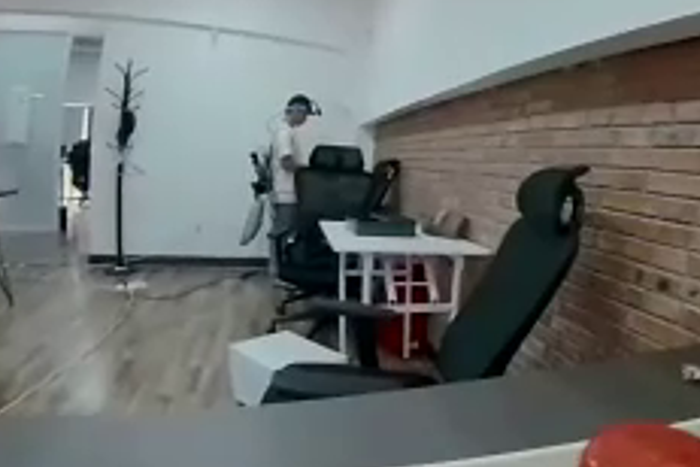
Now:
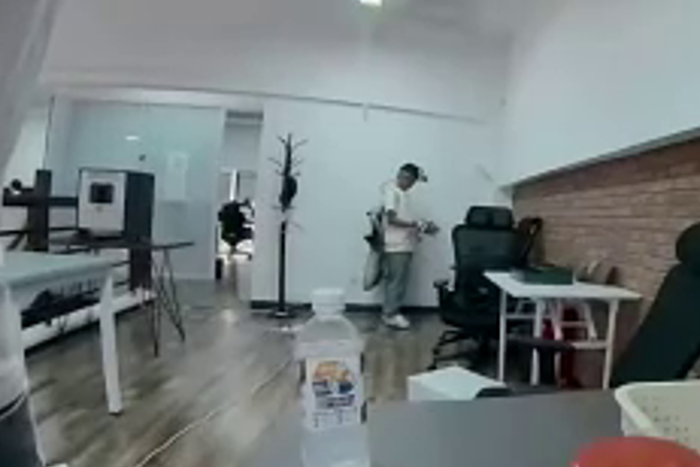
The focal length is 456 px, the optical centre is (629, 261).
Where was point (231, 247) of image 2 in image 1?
[79, 193]
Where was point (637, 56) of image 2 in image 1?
out of view
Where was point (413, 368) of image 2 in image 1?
[248, 331]
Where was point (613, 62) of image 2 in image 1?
out of view
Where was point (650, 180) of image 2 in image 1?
[504, 119]
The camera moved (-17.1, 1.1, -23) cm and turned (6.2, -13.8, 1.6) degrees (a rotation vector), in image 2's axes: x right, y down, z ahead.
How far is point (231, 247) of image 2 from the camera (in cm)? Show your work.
In image 1: (79, 193)
Lens distortion: too large to triangulate
Depth ≈ 389.2 cm
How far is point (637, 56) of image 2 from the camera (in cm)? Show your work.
In image 1: out of view, so can't triangulate
Depth ≈ 200.8 cm
